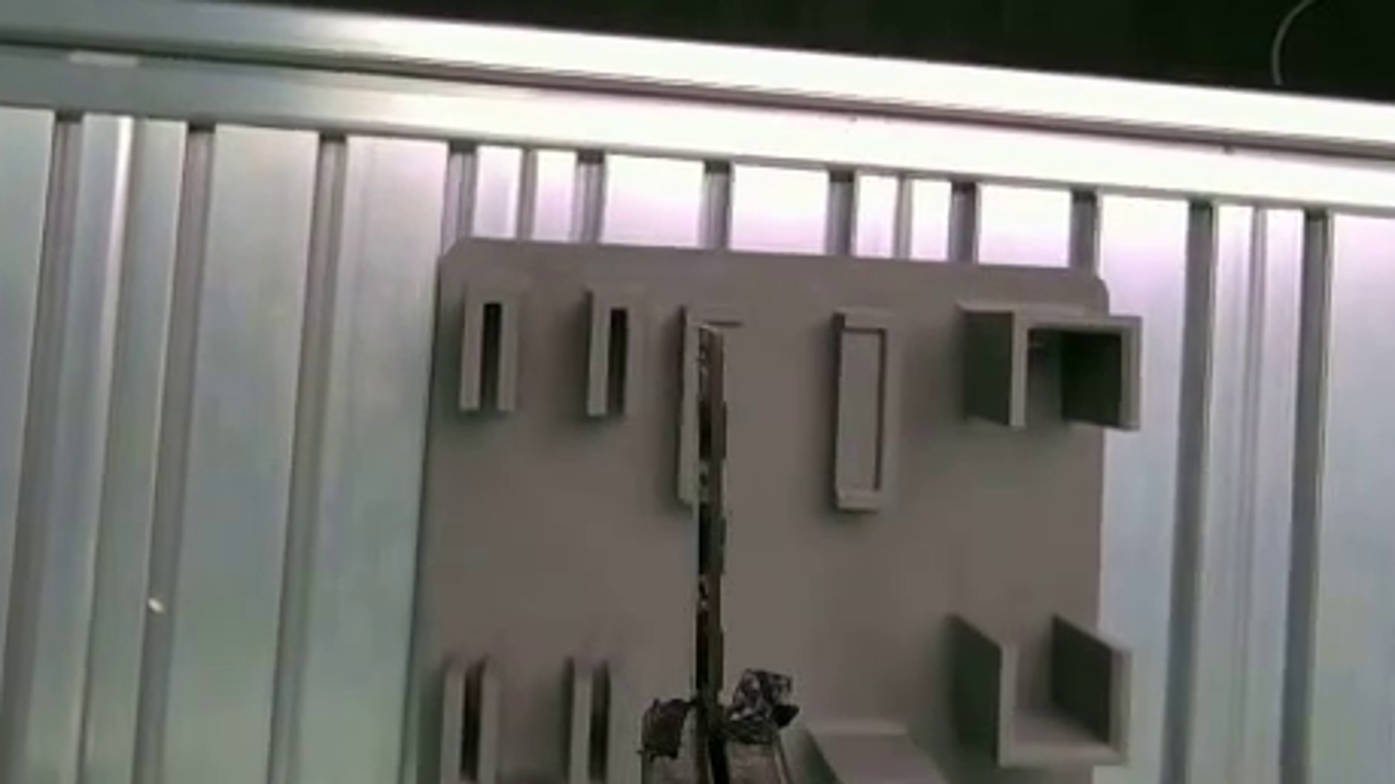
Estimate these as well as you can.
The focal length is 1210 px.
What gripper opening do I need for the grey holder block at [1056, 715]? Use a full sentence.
A gripper closing on the grey holder block at [1056, 715] needs an opening of about 4.8 centimeters.
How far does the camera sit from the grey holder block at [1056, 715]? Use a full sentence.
The range from the camera to the grey holder block at [1056, 715] is 35.4 centimeters.
